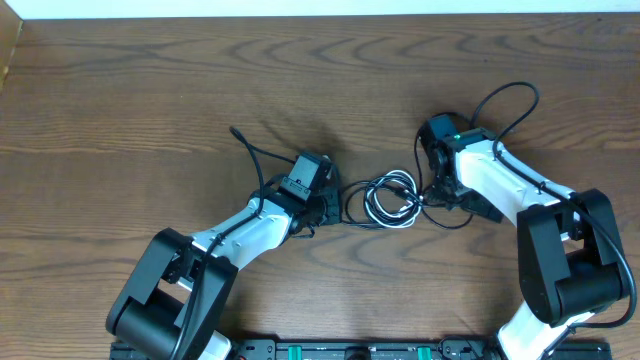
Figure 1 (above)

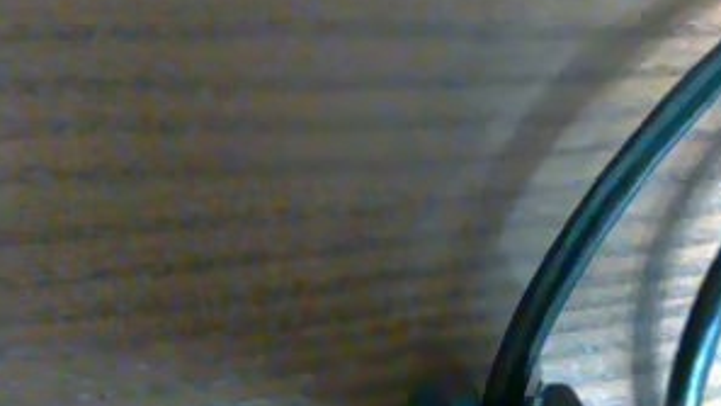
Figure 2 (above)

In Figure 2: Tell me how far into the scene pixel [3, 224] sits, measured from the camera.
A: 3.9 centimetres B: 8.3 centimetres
B: 8.3 centimetres
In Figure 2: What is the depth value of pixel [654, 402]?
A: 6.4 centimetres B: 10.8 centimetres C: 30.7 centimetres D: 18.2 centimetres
B: 10.8 centimetres
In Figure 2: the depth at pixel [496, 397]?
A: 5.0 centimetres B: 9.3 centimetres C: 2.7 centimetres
B: 9.3 centimetres
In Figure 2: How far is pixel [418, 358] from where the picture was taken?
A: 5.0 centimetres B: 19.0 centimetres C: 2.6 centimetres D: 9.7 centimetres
D: 9.7 centimetres
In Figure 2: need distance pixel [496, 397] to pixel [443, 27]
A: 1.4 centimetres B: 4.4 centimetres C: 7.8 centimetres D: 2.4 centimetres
B: 4.4 centimetres
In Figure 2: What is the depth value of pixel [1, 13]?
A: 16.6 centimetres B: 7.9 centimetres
B: 7.9 centimetres
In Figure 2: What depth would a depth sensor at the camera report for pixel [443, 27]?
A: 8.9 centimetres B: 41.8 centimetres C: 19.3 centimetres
A: 8.9 centimetres
